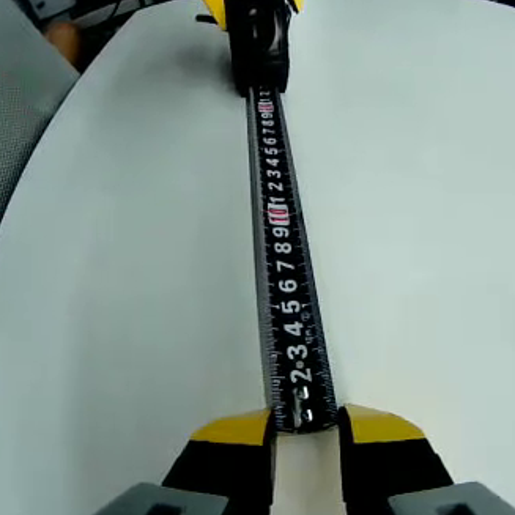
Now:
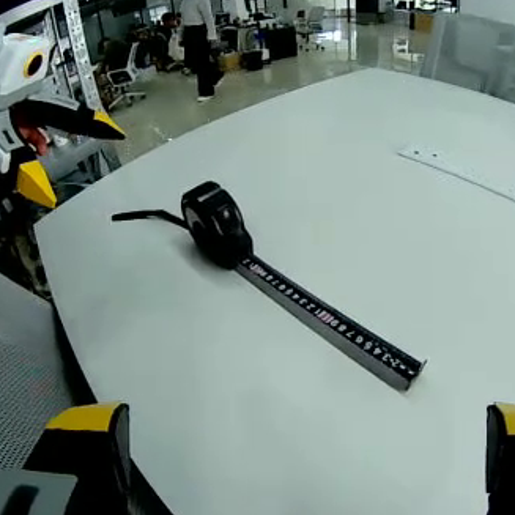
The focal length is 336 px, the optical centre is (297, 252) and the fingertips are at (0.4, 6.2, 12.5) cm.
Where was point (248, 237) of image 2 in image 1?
[285, 63]
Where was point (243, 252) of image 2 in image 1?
[267, 81]
